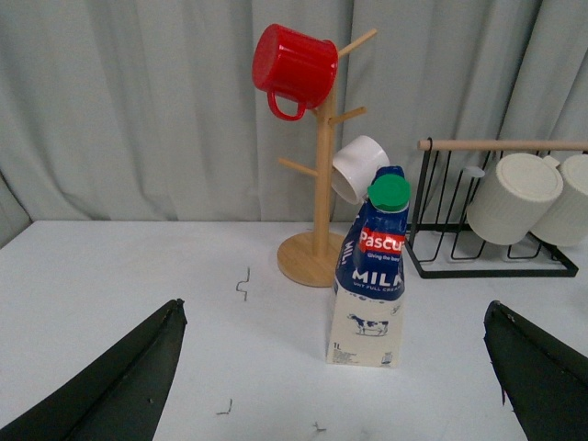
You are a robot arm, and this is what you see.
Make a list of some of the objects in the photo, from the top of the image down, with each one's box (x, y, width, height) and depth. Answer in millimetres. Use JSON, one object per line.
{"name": "red mug", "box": [252, 24, 86, 97], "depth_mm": 363}
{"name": "wooden mug tree", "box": [277, 29, 100, 259], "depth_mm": 531}
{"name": "white cup", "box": [332, 135, 58, 69], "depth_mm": 472}
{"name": "black dish rack", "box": [406, 138, 182, 140], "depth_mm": 552}
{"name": "white cup", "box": [468, 153, 95, 92], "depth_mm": 425}
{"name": "white cup", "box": [531, 154, 57, 92], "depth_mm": 460}
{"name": "blue milk carton", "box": [327, 166, 83, 201], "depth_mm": 308}

